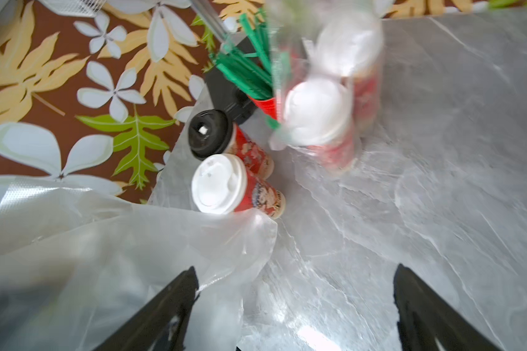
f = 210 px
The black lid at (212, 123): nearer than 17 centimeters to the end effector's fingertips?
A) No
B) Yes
A

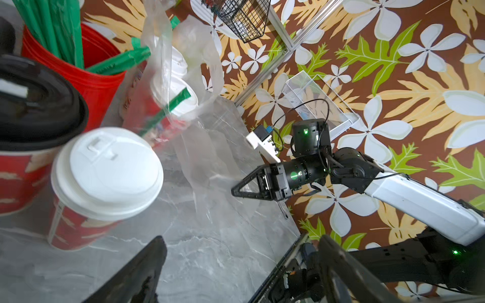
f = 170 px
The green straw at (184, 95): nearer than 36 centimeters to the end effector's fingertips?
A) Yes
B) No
A

